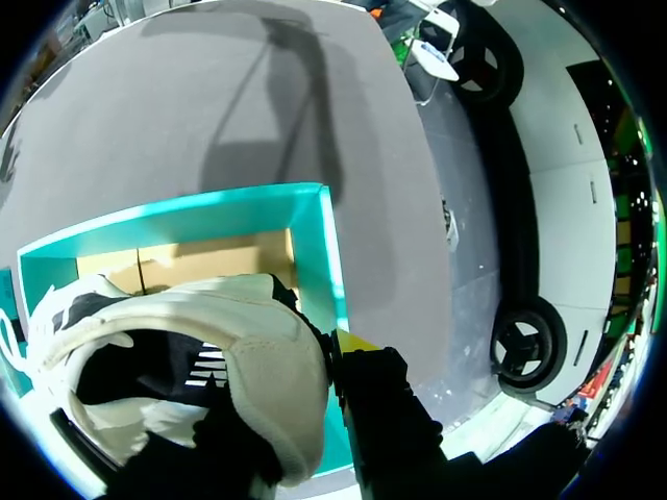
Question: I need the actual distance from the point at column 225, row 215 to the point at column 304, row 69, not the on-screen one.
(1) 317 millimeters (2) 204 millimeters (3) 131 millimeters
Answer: 1

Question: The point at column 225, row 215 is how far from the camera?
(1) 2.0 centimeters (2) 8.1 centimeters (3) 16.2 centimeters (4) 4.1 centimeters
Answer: 3

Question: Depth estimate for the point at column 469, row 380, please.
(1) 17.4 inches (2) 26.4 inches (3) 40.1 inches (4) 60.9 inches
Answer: 4

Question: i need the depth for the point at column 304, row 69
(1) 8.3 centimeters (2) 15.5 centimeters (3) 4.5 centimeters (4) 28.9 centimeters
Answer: 4

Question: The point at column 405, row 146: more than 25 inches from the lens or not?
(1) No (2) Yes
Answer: 1

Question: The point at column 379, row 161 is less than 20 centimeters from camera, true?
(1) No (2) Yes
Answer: 1

